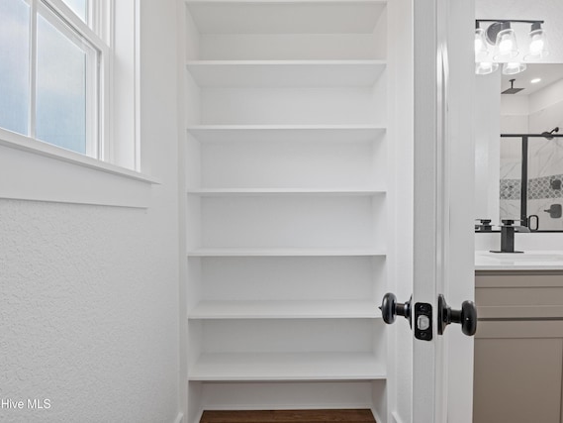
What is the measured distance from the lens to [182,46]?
1.91 metres

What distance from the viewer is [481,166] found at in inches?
87.9

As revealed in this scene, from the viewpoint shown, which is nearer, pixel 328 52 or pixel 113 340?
pixel 113 340

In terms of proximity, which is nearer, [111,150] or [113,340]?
[113,340]

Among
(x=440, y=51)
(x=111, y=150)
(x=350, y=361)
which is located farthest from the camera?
(x=350, y=361)

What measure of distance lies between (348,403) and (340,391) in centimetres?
8

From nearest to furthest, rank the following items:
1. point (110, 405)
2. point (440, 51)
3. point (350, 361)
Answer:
point (440, 51) < point (110, 405) < point (350, 361)

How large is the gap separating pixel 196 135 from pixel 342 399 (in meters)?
1.75

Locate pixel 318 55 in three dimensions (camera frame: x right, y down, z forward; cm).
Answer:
(22, -93, 235)

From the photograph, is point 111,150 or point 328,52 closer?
point 111,150

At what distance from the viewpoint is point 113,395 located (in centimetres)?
115

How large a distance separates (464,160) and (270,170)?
1.26m

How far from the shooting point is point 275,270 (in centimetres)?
238

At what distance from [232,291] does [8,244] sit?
1717mm

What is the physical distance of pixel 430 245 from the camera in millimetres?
730

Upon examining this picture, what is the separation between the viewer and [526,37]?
2.25 metres

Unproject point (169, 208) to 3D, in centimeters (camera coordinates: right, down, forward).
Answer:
(-51, -1, 177)

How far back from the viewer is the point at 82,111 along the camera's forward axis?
49.8 inches

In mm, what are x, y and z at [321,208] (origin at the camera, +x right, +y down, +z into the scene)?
(239, -18, 2375)

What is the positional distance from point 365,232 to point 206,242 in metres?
0.96

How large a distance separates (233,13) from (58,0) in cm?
112

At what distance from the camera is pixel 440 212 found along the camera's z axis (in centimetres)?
73

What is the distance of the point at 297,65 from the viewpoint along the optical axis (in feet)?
6.45
